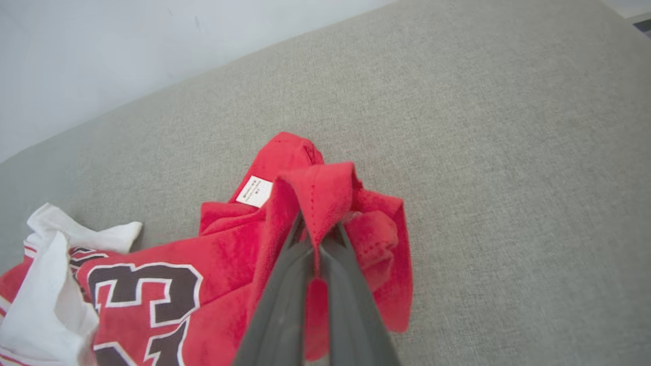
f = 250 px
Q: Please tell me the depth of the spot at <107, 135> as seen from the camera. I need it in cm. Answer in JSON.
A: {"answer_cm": 33.0}
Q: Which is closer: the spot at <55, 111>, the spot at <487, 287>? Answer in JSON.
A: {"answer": "spot at <487, 287>"}
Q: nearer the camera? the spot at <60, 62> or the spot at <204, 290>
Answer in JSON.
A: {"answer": "spot at <204, 290>"}
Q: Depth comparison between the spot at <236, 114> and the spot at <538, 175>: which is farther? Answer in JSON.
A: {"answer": "spot at <236, 114>"}
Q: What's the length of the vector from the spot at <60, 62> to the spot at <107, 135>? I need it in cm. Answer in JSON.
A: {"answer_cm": 30.2}
